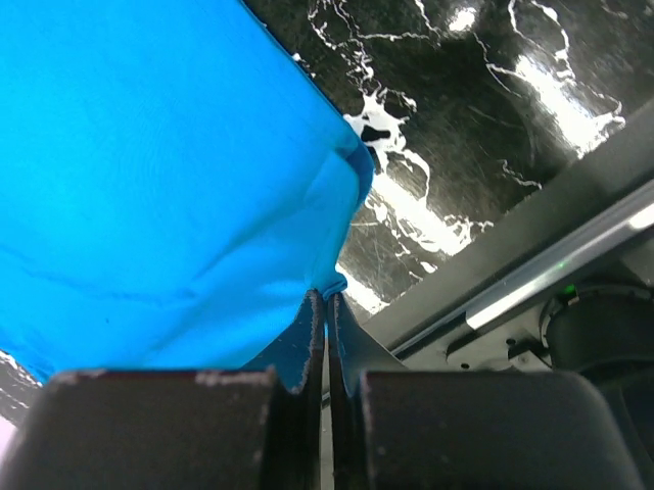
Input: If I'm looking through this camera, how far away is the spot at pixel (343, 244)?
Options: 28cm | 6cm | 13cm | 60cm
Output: 28cm
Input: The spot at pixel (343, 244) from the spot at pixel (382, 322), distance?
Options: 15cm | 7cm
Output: 7cm
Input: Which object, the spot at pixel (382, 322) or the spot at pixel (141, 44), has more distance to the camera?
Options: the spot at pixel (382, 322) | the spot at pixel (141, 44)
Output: the spot at pixel (382, 322)
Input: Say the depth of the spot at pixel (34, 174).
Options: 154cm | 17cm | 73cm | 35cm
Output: 35cm
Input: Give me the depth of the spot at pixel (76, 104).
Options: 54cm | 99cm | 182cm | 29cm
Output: 29cm
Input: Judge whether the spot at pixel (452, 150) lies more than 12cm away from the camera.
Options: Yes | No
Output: Yes
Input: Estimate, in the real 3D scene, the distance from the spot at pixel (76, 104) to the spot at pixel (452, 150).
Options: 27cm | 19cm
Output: 27cm
